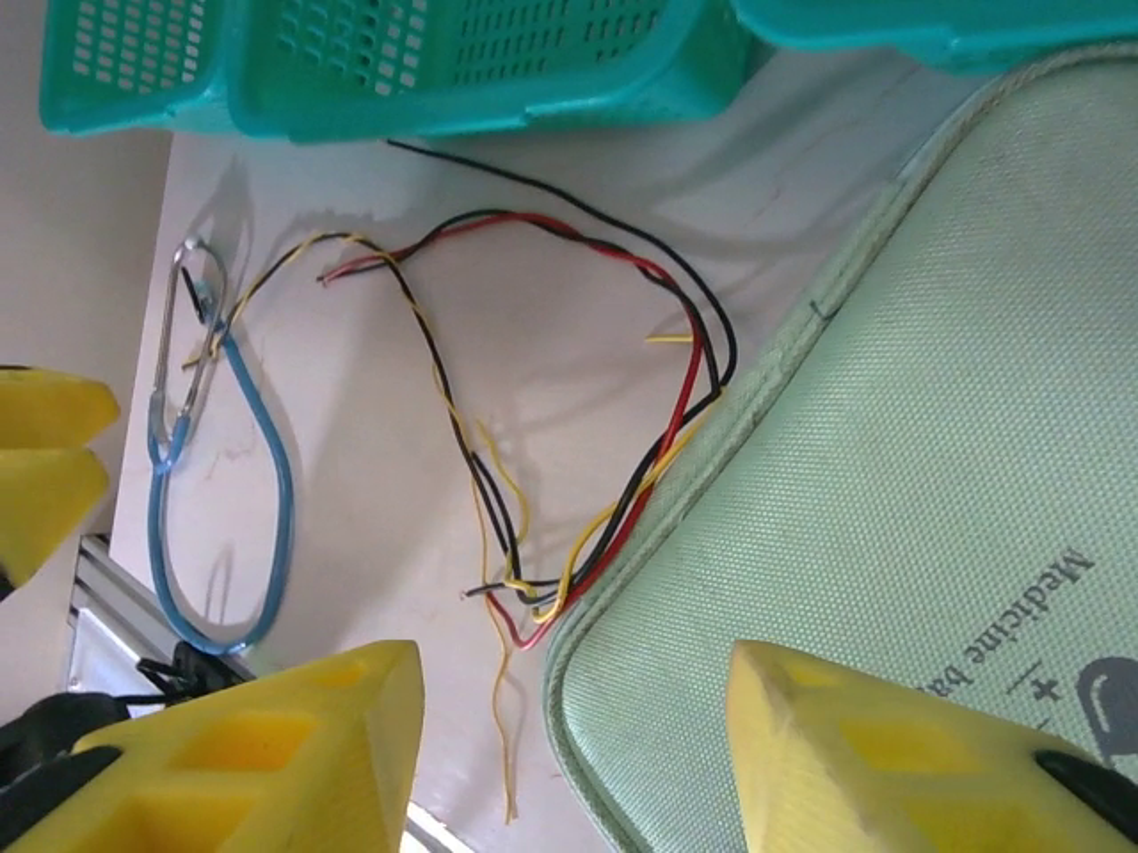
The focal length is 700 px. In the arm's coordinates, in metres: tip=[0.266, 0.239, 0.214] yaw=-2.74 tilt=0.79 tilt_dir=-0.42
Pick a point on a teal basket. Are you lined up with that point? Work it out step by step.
Teal basket: at (297, 70)
Where the gripper would land if lowered vertically: (814, 581)
Gap right in the image ≈ -0.253 m
Gap up in the image ≈ 0.235 m
Image right, in the arm's axes = (cos(yaw), sin(yaw)) = (cos(-2.74), sin(-2.74)) = (-0.920, -0.391)
Image up, in the arm's axes = (-sin(yaw), cos(yaw)) = (0.391, -0.920)
Move = gap right × image right + gap up × image up = -0.253 × (-0.920, -0.391) + 0.235 × (0.391, -0.920) = (0.325, -0.117) m
New position = tip + move = (0.266, 0.239) + (0.325, -0.117) = (0.591, 0.122) m
Length of the move = √(0.325² + (-0.117)²) = 0.345 m
Lined up (within 0.02 m)? 0.345 ≥ 0.02, so no
